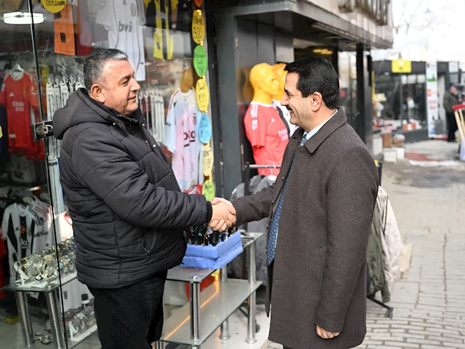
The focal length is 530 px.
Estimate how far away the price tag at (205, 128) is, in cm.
510.5
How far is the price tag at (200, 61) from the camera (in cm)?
496.5
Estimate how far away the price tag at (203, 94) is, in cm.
503.9
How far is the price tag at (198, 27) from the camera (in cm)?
491.8
